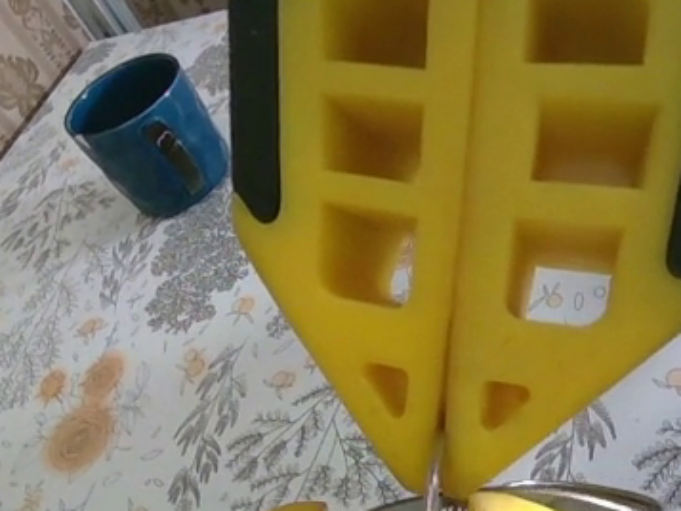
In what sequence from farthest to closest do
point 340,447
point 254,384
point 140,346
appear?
point 140,346
point 254,384
point 340,447

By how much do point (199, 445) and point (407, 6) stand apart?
356 millimetres

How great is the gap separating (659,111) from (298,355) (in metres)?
0.360

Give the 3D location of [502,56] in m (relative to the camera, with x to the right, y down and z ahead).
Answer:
(0.015, -0.018, 0.068)

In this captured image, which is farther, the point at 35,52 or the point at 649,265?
the point at 35,52

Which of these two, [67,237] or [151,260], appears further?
[67,237]

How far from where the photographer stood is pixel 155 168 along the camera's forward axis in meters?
0.513

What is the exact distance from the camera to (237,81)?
7.8cm

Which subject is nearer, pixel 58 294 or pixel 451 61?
pixel 451 61

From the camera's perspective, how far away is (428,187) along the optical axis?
72 mm

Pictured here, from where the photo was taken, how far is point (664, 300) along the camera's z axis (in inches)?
2.63

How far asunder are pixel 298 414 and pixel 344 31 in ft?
1.077

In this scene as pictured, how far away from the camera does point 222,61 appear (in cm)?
69.0

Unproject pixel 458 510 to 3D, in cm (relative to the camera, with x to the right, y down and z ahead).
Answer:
(1.4, 2.9, 8.4)

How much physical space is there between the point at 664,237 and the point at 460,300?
20mm

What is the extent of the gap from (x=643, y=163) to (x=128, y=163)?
47.7 cm

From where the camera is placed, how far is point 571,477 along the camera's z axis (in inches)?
12.12

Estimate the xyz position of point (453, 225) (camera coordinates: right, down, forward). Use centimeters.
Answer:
(1.1, -0.3, 7.2)

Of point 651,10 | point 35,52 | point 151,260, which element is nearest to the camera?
point 651,10

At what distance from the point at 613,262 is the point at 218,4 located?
0.831 meters

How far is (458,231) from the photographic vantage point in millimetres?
72

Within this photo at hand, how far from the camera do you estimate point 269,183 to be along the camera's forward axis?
0.258ft

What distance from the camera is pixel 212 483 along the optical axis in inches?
14.93
